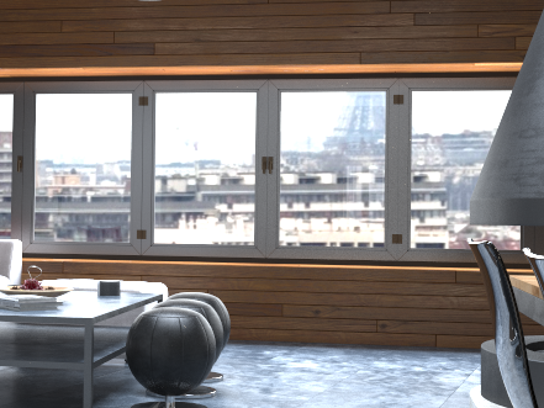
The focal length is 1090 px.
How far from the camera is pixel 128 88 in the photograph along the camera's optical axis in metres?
8.36

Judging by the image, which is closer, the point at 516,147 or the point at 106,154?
the point at 516,147

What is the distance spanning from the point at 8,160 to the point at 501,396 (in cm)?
560

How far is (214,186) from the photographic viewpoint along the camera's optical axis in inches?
327

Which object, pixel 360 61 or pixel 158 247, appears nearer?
pixel 360 61

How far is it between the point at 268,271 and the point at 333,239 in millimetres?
687

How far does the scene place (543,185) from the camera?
11.6 ft

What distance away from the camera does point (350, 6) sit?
776 centimetres

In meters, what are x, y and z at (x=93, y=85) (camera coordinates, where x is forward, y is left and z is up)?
(8.38, 1.38, 0.92)

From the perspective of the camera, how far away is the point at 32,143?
27.7 feet

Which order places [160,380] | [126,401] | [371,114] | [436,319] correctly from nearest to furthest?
[160,380], [126,401], [436,319], [371,114]

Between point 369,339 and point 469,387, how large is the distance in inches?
75.9

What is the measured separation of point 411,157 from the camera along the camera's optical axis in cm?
817

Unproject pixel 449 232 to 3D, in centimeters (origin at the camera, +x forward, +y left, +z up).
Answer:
(815, -128, -21)

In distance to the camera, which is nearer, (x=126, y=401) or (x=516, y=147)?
(x=516, y=147)

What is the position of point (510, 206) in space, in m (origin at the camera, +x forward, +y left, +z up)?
(3.63, -0.76, -0.01)

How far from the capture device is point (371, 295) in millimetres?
7721

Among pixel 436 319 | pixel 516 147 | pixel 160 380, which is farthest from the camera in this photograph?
pixel 436 319

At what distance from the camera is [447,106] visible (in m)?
8.17

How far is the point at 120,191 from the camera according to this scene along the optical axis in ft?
27.5

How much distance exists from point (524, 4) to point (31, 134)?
12.3ft

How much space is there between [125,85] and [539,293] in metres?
6.34

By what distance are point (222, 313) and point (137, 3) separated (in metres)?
3.04
